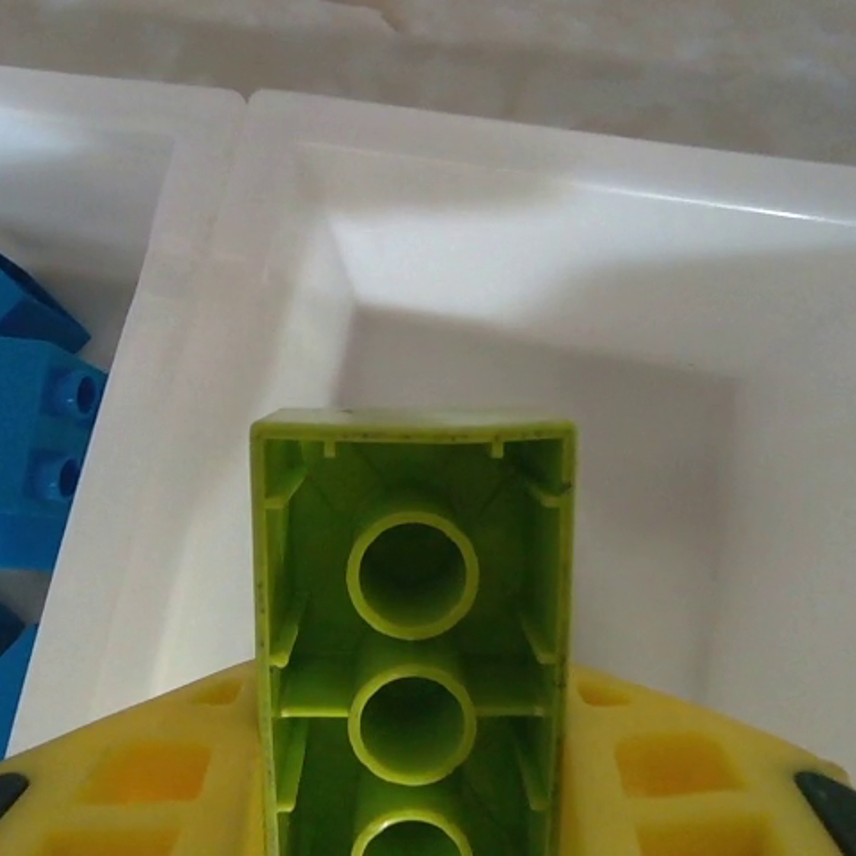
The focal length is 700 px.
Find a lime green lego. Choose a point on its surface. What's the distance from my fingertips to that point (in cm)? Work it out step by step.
Where the fingertips would meet: at (393, 700), depth: about 9.3 cm
Lime green lego: at (469, 575), depth: about 7.5 cm
Forward = object depth - fingertip depth = 7.5 - 9.3 = -1.8 cm
Right of the fingertips: about 0.8 cm
Down from the fingertips: about -2.0 cm
Straight-line distance = sqrt(forward^2 + right^2 + down^2) = sqrt((-1.8)^2 + 0.8^2 + (-2.0)^2) = 2.8 cm
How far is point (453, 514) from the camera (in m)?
0.079
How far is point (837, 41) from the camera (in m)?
0.194
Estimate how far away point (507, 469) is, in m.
0.081
